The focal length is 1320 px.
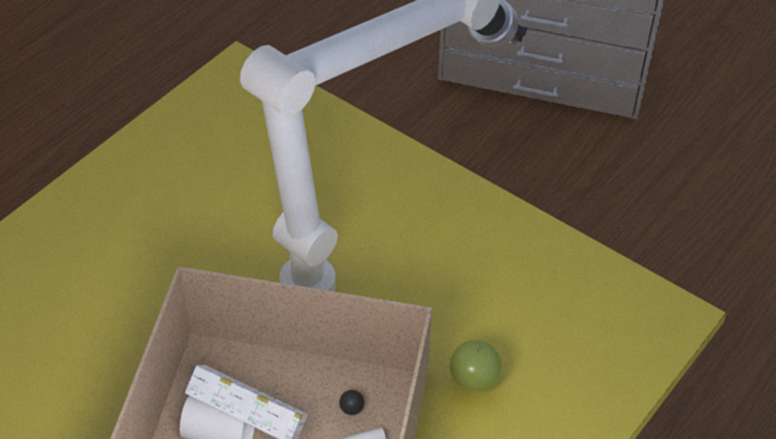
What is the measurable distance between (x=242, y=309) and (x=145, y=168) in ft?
1.498

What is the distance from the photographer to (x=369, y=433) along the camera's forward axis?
201.5cm

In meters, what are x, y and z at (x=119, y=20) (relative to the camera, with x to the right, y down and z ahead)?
(-0.783, -0.581, 3.848)

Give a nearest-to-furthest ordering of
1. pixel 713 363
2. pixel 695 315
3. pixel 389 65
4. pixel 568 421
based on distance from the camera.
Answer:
pixel 568 421 → pixel 695 315 → pixel 713 363 → pixel 389 65

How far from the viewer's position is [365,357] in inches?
83.38

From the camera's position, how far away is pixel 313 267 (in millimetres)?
2158

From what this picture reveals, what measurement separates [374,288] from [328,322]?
18.9cm

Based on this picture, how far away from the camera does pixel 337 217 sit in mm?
2342

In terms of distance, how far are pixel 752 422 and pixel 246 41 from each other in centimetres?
176.9

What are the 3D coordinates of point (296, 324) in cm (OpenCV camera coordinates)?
(-14.4, 16.6, 208.7)

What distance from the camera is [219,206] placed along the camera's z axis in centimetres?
235.5

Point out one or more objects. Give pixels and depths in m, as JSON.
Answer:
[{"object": "ball", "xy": [351, 402], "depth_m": 2.037}]

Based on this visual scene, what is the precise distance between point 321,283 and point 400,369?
203 mm

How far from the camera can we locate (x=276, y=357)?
2.136m

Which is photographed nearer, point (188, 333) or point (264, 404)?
point (264, 404)

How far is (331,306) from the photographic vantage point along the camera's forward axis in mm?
2035

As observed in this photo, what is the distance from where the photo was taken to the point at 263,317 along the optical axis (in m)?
2.092

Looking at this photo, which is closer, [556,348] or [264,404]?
[264,404]
